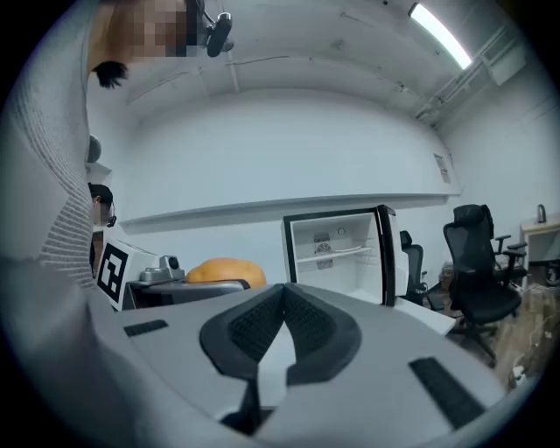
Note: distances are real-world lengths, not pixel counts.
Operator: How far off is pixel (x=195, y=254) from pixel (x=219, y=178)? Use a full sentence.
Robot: The vector from pixel (x=219, y=178) to pixel (x=195, y=254) has a length of 31.3 in.
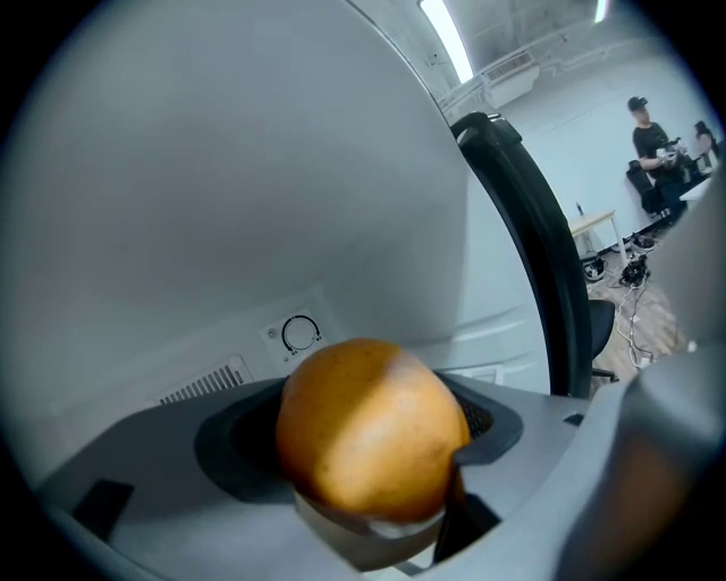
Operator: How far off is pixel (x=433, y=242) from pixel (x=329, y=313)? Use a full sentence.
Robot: The vector from pixel (x=329, y=313) to pixel (x=433, y=242) has a length of 6.2 in.
